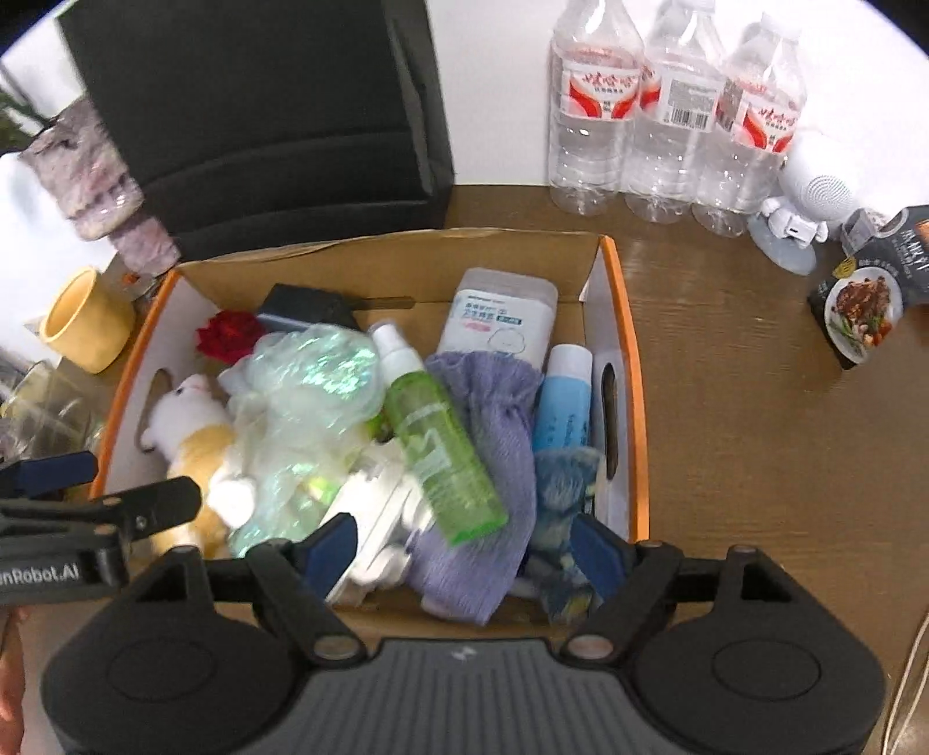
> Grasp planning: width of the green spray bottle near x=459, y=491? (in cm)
I'd put it at 2.9 centimeters.
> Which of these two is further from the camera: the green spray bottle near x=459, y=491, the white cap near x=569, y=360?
The more distant is the white cap.
